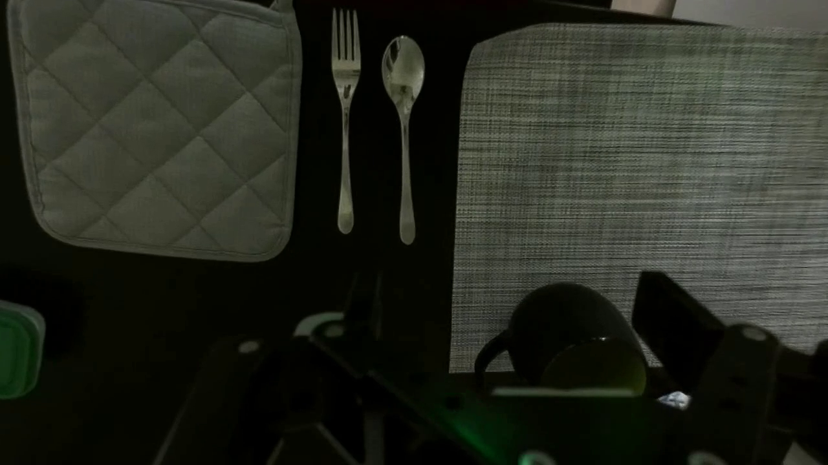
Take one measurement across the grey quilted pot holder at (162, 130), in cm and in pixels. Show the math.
True span ≈ 21.4 cm
Edges: (19, 131), (297, 131)
Span in pixels = 297 - 19 = 278 px
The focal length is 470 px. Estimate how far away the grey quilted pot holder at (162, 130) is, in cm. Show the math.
Distance from the camera = focal length · true span / span in pixels = 470 · 21.4 / 278 = 36.2 cm
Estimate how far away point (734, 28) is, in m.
0.387
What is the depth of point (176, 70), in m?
0.364
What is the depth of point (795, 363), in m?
0.113
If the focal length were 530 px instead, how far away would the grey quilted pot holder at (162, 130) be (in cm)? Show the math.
Distance from the camera = focal length · true span / span in pixels = 530 · 21.4 / 278 = 40.8 cm
